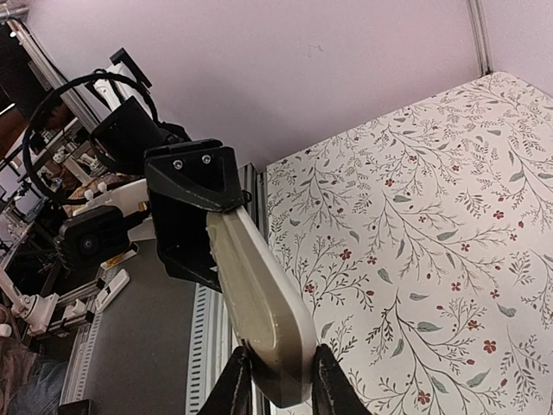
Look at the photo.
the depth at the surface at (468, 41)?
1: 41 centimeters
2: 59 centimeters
2

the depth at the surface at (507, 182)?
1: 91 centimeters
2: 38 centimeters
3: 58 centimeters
2

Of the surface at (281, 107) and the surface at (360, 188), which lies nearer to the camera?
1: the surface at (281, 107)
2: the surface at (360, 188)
2

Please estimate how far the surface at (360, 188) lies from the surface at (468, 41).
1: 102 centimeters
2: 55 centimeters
2

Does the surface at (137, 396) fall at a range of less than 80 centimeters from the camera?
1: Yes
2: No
1

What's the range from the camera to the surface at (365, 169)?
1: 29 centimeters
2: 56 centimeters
2

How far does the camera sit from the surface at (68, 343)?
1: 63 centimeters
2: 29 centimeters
1

